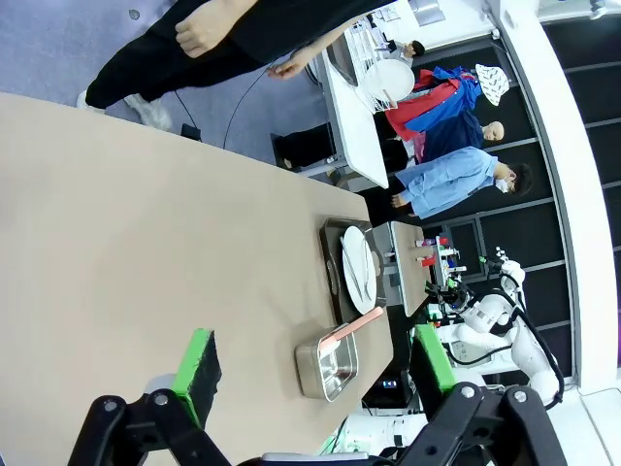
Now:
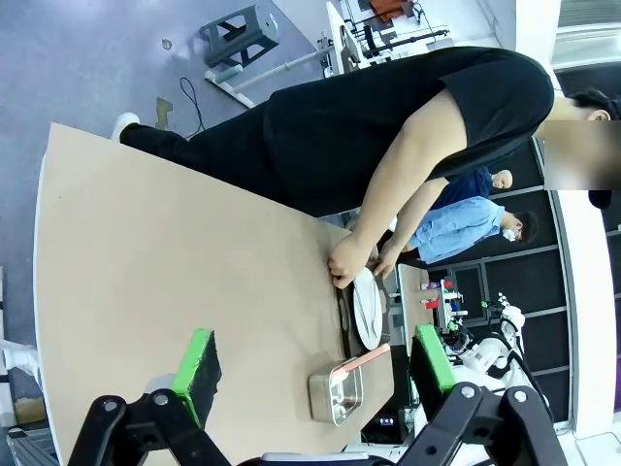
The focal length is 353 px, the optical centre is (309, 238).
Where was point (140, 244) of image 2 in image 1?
[76, 211]
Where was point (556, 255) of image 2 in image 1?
[552, 209]
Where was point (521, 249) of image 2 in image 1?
[516, 202]
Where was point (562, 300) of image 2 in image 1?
[560, 254]
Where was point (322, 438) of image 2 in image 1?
[316, 415]
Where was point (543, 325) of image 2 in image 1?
[543, 279]
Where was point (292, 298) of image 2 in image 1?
[270, 262]
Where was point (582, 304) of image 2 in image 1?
[581, 257]
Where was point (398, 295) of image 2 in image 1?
[393, 254]
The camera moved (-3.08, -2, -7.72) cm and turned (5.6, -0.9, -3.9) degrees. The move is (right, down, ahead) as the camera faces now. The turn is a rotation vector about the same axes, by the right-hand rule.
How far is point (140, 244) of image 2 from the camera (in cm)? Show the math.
Match in image 1: (76, 211)
Lens distortion: too large to triangulate
Depth: about 39.5 cm
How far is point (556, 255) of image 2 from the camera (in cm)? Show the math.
Match in image 1: (552, 209)
Lens distortion: too large to triangulate
Depth: about 401.0 cm
